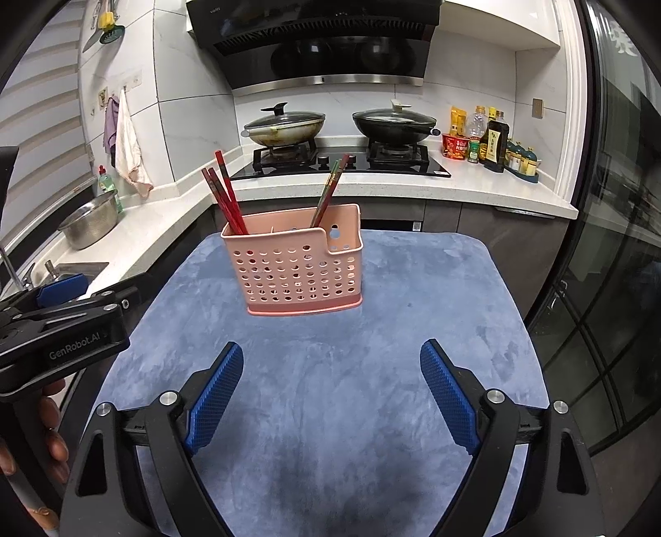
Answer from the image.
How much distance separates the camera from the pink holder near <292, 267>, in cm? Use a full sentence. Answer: The camera is separated from the pink holder near <292, 267> by 34.2 centimeters.
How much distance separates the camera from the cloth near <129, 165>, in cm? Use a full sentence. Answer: The camera is separated from the cloth near <129, 165> by 59.0 centimeters.
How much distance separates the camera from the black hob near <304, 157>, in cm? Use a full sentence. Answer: The camera is separated from the black hob near <304, 157> by 90.9 centimeters.
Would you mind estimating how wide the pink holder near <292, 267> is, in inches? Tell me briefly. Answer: The pink holder near <292, 267> has a width of 7.0 inches.
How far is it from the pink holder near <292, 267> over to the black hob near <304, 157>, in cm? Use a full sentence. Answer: The distance of the pink holder near <292, 267> from the black hob near <304, 157> is about 72.6 centimeters.
